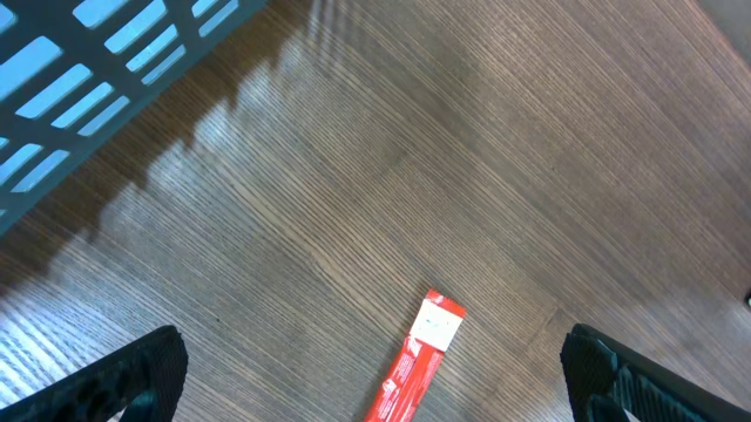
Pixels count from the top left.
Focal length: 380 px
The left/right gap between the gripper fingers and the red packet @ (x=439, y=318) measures 0.044 m right.
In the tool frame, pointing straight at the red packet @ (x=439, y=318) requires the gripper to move down.
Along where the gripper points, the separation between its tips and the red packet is 0.130 m.
